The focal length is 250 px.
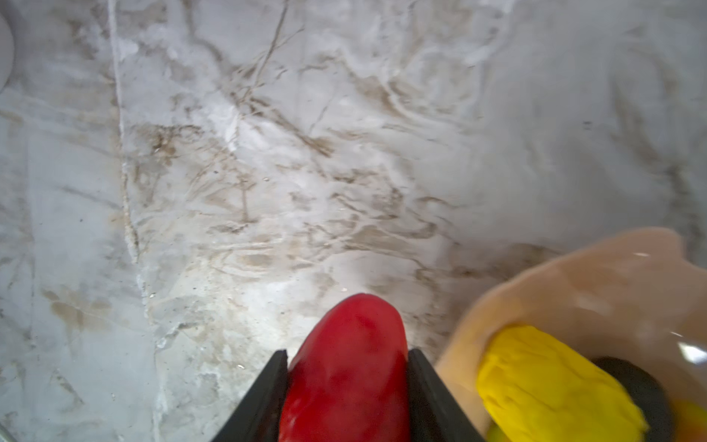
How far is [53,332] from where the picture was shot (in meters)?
0.199

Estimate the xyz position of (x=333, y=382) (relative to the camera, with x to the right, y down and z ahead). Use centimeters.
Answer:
(-0.7, 4.9, 8.2)

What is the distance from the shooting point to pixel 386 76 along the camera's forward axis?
0.657ft

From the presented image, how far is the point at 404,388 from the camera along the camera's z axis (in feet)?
0.291

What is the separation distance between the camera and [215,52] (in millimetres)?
201

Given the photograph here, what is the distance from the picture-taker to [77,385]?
7.80 inches

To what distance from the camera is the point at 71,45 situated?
201 mm

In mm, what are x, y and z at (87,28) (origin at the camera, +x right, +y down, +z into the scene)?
(-221, -150, 201)

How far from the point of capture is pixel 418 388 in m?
0.078

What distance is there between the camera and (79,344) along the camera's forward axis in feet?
0.652

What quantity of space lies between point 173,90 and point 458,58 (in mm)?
232

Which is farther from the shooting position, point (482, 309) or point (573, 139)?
point (573, 139)

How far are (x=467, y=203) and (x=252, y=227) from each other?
17.2 cm

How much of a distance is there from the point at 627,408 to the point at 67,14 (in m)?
0.452

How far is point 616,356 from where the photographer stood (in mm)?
184

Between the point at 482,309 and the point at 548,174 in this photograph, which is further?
the point at 548,174

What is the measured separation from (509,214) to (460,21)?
0.149 meters

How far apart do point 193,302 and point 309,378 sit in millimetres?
162

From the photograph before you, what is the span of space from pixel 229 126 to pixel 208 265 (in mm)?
106

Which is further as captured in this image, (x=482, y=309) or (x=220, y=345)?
(x=220, y=345)

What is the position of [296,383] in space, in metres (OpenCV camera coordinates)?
(-0.019, 0.051, 0.084)
